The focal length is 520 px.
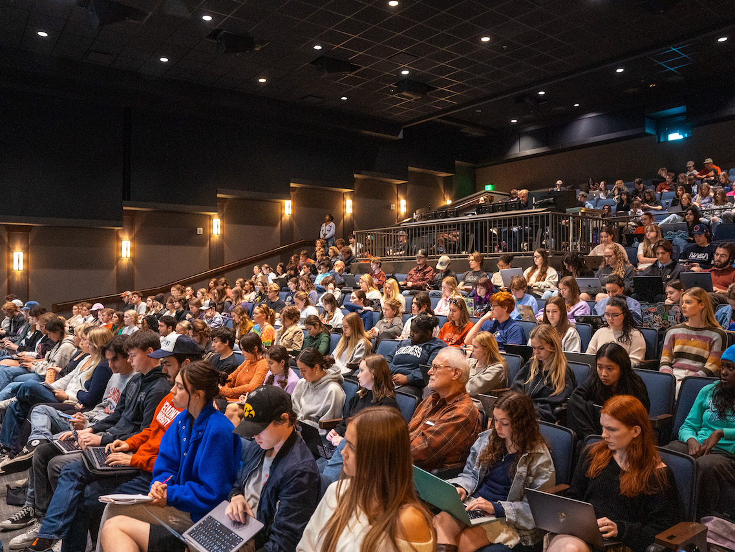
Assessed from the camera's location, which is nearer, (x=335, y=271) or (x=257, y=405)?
(x=257, y=405)

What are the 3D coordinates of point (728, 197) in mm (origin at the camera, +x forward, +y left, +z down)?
(8767, -5958, -1293)

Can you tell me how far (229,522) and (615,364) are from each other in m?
2.09

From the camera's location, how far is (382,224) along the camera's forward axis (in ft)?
50.6

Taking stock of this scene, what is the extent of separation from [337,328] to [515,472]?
13.3 ft

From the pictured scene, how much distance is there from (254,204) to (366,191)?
3.38 metres

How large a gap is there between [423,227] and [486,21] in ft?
12.8

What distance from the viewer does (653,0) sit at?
774cm

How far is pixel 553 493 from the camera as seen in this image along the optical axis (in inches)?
85.6

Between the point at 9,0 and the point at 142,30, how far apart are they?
1.79 metres

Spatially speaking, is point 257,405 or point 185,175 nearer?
point 257,405

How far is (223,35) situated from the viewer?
8577 millimetres

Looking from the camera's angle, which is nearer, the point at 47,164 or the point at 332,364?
the point at 332,364

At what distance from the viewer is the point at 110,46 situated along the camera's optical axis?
8.89 m

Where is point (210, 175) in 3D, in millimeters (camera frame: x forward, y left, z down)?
(12147, 3693, -2351)

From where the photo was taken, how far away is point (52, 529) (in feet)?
8.32

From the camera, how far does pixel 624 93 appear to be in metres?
12.5

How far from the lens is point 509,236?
8.80 m

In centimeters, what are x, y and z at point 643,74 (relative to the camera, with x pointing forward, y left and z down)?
(1113, -581, -425)

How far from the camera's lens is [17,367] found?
5.11 meters

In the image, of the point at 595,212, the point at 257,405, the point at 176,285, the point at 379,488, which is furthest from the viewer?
the point at 176,285

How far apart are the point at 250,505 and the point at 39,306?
6171mm

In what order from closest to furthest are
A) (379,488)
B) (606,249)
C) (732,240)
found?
(379,488) < (606,249) < (732,240)
